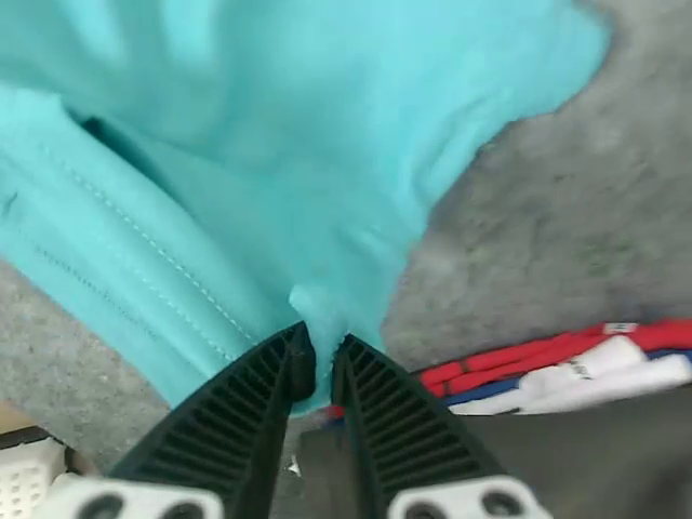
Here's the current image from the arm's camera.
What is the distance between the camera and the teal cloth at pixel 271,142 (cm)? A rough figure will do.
18 cm
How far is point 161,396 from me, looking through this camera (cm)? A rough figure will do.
23 cm
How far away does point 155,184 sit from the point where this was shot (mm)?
180 mm
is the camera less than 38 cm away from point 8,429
Yes
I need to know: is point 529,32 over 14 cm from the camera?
Yes
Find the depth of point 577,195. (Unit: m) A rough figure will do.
0.20 m
